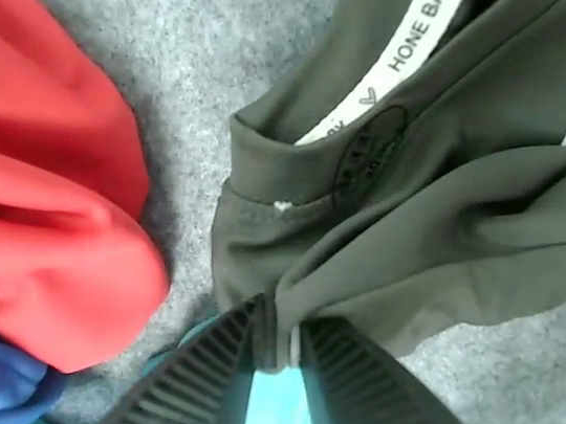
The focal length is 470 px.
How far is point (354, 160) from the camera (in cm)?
14.5
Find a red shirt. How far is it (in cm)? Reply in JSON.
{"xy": [45, 216], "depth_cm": 11.6}
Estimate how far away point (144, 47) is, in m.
0.151
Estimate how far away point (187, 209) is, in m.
0.171
